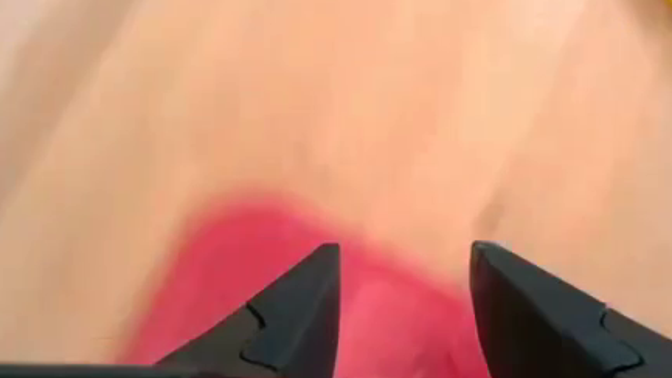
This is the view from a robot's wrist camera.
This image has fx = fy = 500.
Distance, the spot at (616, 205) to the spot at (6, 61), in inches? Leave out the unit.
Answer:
14.5
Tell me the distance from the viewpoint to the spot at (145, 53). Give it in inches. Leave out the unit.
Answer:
12.1
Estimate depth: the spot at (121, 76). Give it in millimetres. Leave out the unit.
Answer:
305
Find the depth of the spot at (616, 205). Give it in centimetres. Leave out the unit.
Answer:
24.7
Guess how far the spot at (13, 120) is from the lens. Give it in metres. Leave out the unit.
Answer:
0.309
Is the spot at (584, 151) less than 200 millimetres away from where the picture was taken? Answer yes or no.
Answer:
no
